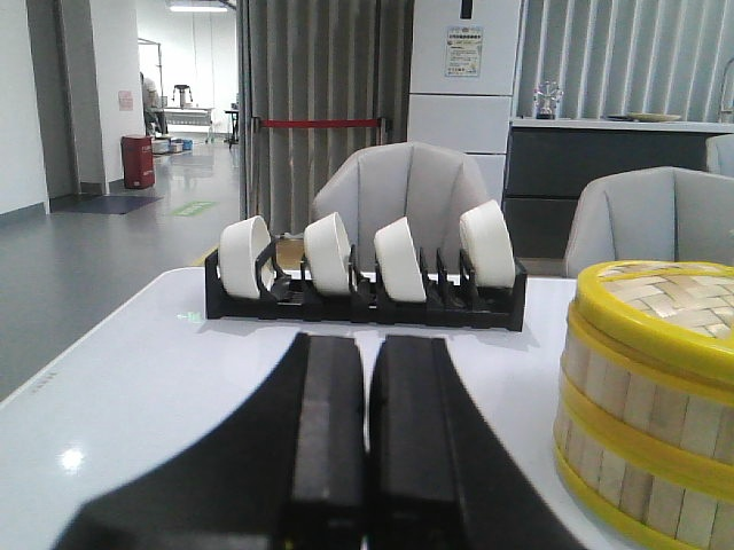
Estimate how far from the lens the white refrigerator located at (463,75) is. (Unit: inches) Approx. 122.4 inches.
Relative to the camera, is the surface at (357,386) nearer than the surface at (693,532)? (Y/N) Y.
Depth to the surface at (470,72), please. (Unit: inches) Approx. 122.0 inches.
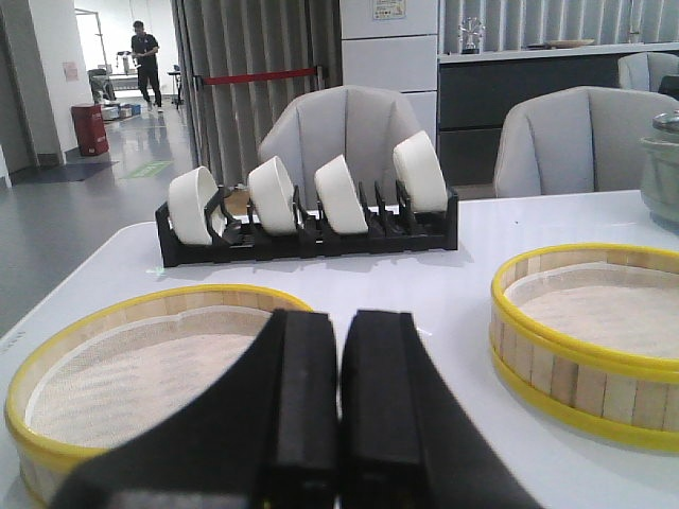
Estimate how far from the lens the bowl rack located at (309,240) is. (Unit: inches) Approx. 28.0 inches.
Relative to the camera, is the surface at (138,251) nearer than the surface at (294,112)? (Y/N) Y.
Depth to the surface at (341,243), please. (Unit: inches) Approx. 27.9 inches.
